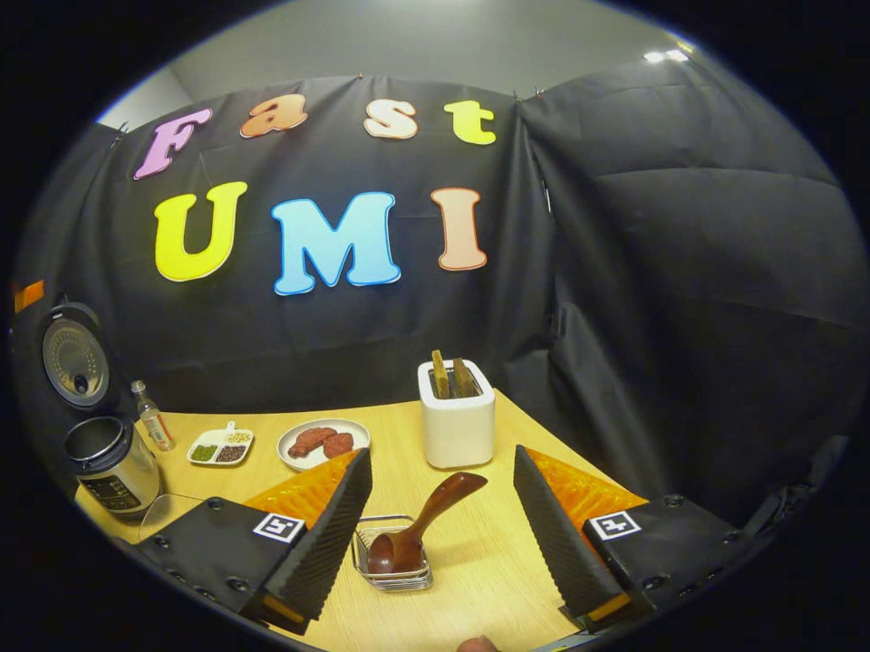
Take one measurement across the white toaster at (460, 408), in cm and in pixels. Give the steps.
Actual span ≈ 11.4 cm
Opposite edges: (422, 412), (495, 405)
Span in pixels = √((495 − 422)² + (412 − 405)²) = 73 px
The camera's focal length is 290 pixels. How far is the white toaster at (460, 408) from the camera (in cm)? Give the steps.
Depth = focal length × actual span ÷ span in pixels = 290 × 11.4 ÷ 73 = 45.3 cm
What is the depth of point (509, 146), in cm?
83.8
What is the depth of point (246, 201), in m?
0.61
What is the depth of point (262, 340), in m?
0.71
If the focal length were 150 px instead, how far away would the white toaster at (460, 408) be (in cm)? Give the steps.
Depth = focal length × actual span ÷ span in pixels = 150 × 11.4 ÷ 73 = 23.4 cm
